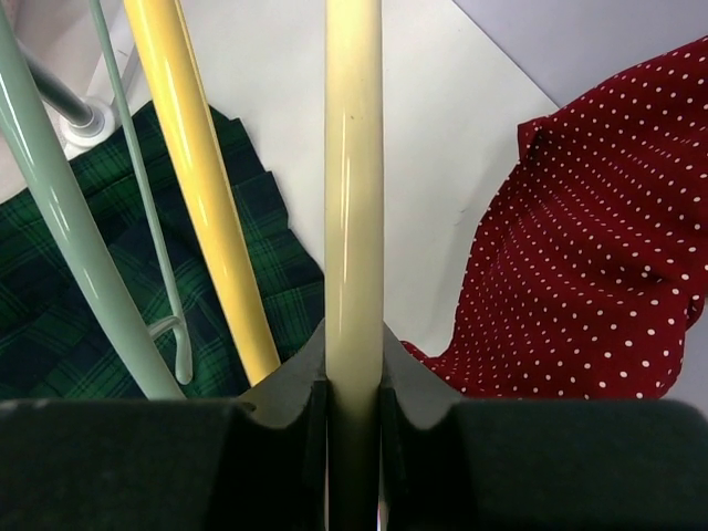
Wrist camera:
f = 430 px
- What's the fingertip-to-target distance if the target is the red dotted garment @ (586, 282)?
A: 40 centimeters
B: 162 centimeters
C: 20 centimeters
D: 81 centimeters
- C
